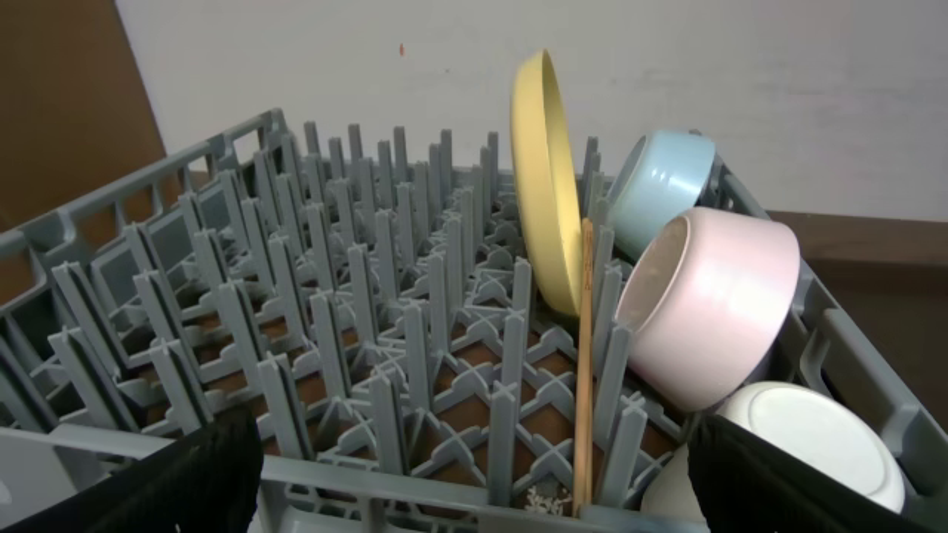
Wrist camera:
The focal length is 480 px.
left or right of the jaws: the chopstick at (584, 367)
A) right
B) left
A)

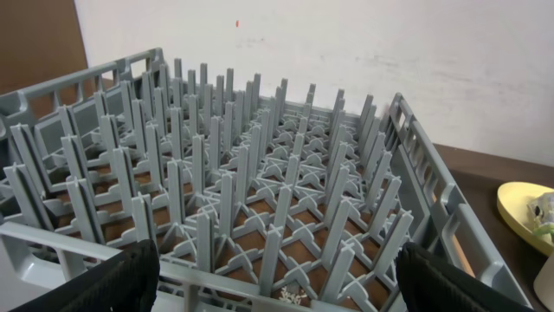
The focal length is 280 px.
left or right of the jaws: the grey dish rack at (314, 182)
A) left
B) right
B)

